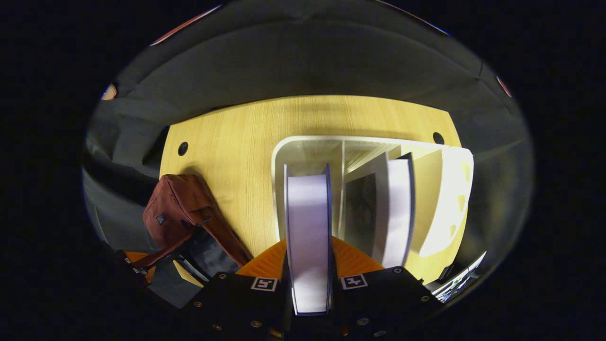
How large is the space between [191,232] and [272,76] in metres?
0.455

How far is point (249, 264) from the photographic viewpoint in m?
0.087

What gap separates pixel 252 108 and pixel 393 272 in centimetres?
48.8

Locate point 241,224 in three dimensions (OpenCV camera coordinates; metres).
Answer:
(-0.162, 0.146, 0.353)

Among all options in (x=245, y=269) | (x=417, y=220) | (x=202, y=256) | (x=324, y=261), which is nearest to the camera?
(x=245, y=269)

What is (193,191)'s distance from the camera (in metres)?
0.300

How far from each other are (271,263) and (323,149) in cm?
17.8

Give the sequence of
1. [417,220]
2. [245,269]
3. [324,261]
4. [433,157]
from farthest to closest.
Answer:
[417,220], [433,157], [324,261], [245,269]

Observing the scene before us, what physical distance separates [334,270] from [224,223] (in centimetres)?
33.5

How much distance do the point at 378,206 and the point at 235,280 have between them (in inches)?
5.58

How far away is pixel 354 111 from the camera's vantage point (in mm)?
370

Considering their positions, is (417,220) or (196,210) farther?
(196,210)

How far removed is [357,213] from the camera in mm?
195

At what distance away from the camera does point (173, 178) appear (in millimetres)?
269

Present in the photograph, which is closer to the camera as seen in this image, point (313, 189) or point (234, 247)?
point (313, 189)

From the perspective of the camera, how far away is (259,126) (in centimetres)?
38.5

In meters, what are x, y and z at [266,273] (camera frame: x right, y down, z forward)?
(-0.025, 0.074, 0.079)

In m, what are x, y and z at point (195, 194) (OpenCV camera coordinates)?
(-0.262, 0.054, 0.300)

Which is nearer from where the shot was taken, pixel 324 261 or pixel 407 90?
pixel 324 261

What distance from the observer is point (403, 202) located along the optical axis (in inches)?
4.56

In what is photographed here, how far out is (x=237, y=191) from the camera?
14.42 inches

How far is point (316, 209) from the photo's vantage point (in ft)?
0.371

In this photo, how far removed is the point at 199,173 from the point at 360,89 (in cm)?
51.5
